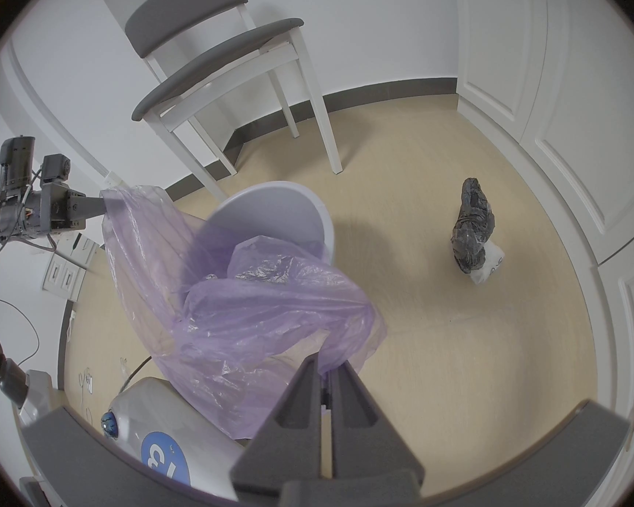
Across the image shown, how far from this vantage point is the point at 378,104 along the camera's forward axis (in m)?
0.753

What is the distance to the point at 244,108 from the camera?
76.5 centimetres

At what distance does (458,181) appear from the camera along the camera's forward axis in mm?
437

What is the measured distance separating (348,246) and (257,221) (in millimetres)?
226

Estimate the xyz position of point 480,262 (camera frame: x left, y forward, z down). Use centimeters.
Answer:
(-29.0, 26.8, 1.5)

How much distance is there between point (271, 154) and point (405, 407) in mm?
942

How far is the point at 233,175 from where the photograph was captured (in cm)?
78.6

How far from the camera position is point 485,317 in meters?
0.283

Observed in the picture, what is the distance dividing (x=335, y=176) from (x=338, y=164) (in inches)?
1.57

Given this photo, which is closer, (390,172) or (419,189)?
(419,189)

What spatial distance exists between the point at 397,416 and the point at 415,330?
0.549ft

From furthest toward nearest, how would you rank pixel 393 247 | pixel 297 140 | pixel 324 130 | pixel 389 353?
pixel 297 140
pixel 324 130
pixel 393 247
pixel 389 353

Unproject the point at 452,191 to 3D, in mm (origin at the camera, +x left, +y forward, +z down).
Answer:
(-363, 429, -169)

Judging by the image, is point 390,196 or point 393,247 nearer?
point 393,247

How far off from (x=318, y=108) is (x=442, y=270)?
0.481m

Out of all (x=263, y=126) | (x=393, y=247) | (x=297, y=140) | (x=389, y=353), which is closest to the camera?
(x=389, y=353)

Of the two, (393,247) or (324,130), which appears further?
(324,130)

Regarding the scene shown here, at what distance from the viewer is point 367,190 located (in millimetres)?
512

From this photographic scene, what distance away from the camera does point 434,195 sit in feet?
1.446

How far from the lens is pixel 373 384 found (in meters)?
0.300

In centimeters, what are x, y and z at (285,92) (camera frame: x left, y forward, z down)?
(15.3, 72.2, -75.3)

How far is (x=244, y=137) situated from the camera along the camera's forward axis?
899mm

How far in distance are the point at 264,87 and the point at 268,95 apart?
4.3 cm
